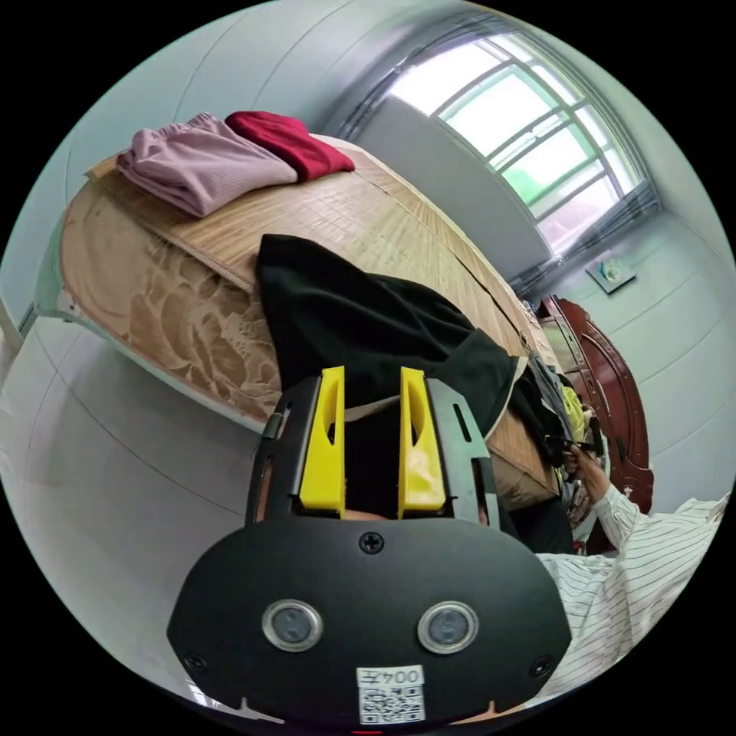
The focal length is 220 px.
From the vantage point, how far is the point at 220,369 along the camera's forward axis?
0.862ft

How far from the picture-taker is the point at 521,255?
200.1 centimetres

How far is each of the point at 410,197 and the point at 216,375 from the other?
1434mm

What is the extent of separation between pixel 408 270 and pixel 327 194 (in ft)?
1.01

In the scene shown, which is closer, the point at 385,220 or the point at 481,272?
the point at 385,220

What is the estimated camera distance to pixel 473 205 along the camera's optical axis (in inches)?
67.76

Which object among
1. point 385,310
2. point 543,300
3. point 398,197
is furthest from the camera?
point 543,300

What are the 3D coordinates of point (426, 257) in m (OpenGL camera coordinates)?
(0.192, 0.404, -0.668)

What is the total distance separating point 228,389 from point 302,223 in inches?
12.66

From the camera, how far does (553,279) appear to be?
6.596 ft

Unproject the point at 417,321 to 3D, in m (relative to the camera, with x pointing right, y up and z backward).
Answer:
(0.068, 0.077, -0.305)

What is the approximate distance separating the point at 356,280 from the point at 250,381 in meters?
0.20

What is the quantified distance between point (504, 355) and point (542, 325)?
1988 mm

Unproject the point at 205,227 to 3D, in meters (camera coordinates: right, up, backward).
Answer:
(-0.227, 0.202, -0.201)

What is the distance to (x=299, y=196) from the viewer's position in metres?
0.37

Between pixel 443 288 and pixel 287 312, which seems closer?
pixel 287 312

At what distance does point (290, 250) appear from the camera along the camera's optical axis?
0.792 ft

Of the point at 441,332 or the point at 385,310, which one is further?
the point at 441,332

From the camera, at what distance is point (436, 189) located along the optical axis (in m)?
1.69

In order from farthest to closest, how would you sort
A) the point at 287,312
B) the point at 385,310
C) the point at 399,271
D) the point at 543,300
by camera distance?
1. the point at 543,300
2. the point at 399,271
3. the point at 385,310
4. the point at 287,312

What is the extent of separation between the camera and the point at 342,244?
0.39 metres

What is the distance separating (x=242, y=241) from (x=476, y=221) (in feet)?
8.45

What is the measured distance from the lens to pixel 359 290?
27.6cm
